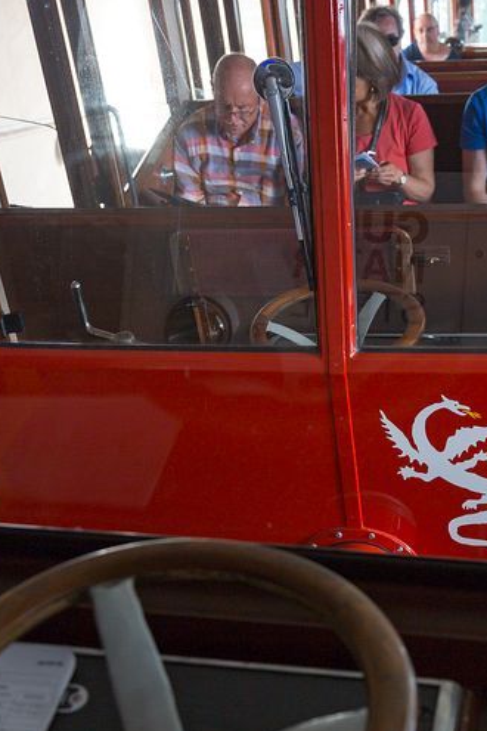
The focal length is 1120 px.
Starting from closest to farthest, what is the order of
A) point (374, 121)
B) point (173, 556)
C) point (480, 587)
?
point (173, 556)
point (480, 587)
point (374, 121)

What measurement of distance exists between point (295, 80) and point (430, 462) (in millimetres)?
826

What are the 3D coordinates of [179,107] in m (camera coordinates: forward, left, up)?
(2.41, 0.13, 0.52)

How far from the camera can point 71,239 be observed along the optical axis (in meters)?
2.59

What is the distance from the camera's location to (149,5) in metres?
2.57

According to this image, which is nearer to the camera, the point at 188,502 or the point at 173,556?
the point at 173,556

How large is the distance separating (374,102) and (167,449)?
87 cm

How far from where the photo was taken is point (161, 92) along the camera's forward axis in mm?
2415

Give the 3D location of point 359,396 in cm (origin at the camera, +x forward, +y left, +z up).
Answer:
(238, -25, -7)

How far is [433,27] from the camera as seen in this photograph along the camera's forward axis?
3.87 metres

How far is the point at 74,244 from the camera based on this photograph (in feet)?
8.48

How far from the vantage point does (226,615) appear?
1269mm

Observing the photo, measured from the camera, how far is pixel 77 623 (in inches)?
51.0

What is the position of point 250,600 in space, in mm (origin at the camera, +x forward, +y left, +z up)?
(1281, -7, -272)

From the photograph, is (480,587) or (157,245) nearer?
(480,587)

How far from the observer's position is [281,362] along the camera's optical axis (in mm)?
2415

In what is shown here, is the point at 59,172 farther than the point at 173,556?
Yes

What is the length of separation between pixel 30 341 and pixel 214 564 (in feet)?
5.69

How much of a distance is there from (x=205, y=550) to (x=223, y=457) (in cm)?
160

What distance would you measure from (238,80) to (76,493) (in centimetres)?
100

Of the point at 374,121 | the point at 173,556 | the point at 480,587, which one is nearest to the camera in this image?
the point at 173,556

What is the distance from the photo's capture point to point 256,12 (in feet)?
7.81

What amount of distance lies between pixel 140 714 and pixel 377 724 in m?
0.26
